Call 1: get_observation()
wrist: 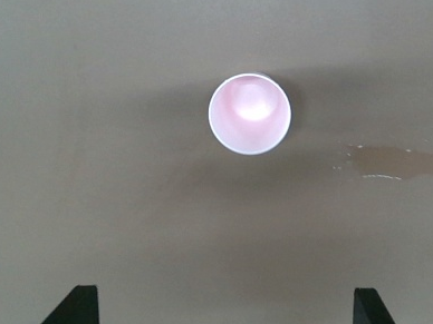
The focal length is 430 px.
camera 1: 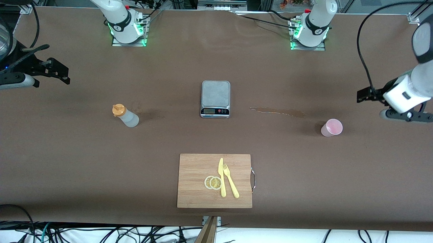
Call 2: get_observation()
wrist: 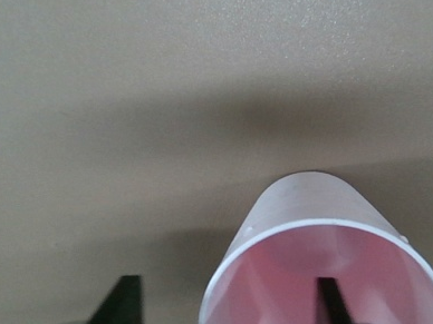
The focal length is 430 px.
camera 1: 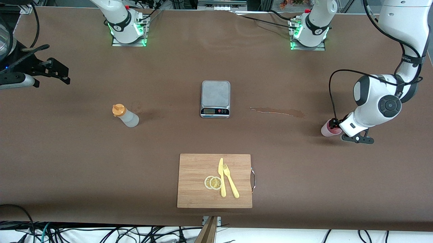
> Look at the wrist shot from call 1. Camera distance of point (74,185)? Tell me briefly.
Around 52.9 centimetres.
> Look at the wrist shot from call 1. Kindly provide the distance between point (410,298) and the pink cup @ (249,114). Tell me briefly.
~31.6 centimetres
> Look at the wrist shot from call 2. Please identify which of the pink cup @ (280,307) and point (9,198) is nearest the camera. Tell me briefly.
It looks like the pink cup @ (280,307) is nearer.
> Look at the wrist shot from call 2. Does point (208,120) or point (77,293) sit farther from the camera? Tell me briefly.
Point (77,293) is deeper.
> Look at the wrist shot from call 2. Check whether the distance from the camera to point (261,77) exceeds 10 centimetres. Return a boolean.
true
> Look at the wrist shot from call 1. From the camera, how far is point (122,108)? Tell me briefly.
The depth is 48.9 centimetres.
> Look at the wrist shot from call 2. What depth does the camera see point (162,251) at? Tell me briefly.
Maybe 22.0 centimetres.
